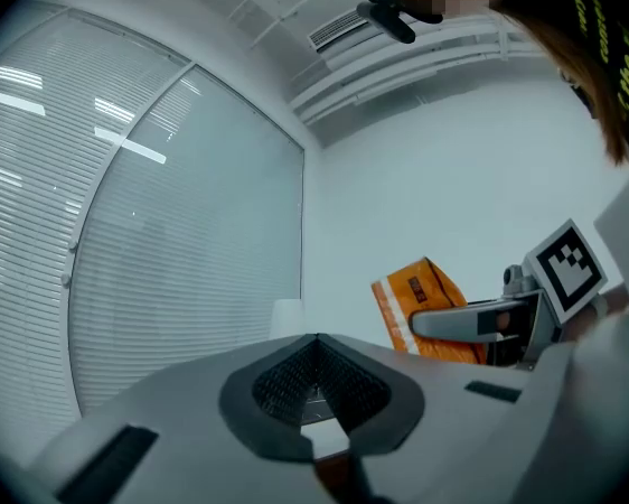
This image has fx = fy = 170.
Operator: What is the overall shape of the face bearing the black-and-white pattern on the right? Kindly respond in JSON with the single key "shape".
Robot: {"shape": "square"}
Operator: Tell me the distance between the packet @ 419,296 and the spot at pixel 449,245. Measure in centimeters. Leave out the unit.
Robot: 102.6
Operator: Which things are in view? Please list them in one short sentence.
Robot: In view are grippers, an orange packet, a black-and-white marker, window blinds, a white wall and pipes near the ceiling.
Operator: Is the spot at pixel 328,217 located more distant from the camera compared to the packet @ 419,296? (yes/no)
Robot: yes
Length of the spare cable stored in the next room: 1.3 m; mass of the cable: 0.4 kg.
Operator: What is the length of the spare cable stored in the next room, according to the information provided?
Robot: The spare cable is 1.3 m long.
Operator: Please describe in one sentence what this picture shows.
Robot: A wide-angle view from a gripper shows a pale room with a large window covered by blinds on the left, while another gripper bearing a black-and-white marker holds an orange packet on the right.
